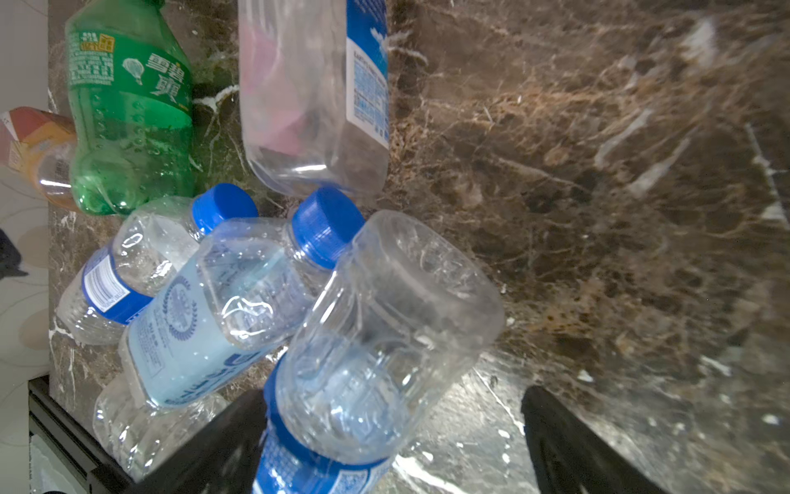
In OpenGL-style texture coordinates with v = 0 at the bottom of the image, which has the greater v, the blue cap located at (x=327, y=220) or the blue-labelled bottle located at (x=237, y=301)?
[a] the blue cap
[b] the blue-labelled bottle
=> [a]
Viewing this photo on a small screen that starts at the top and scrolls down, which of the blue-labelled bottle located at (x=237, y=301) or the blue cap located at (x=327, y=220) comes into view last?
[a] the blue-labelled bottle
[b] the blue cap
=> [a]
